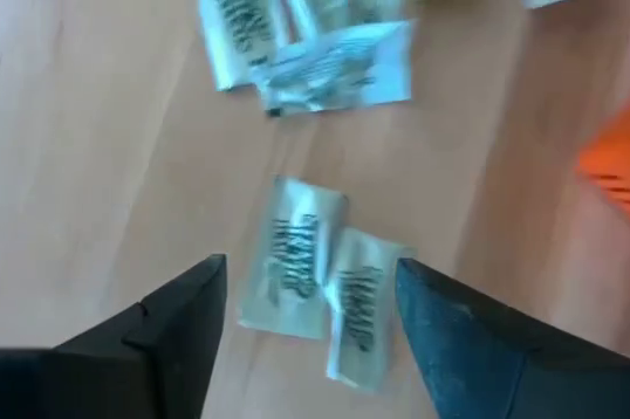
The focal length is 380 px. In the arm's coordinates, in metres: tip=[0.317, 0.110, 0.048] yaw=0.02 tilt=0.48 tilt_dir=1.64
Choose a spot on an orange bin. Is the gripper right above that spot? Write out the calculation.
Orange bin: at (616, 160)
Spot straight below the gripper: (311, 272)
Offset right in the picture ≈ 0.105 m
Offset up in the picture ≈ 0.038 m
Picture right, in the arm's axes = (cos(yaw), sin(yaw)) = (cos(0.02), sin(0.02)) = (1.000, 0.020)
Picture up, in the arm's axes = (-sin(yaw), cos(yaw)) = (-0.020, 1.000)
Move = offset right · picture right + offset up · picture up = 0.105 · (1.000, 0.020) + 0.038 · (-0.020, 1.000) = (0.104, 0.040) m
Goal = tip + move = (0.317, 0.110) + (0.104, 0.040) = (0.421, 0.150) m
Length of the move = √(0.104² + 0.040²) = 0.111 m
Lined up (within 0.02 m)? 0.111 ≥ 0.02, so no
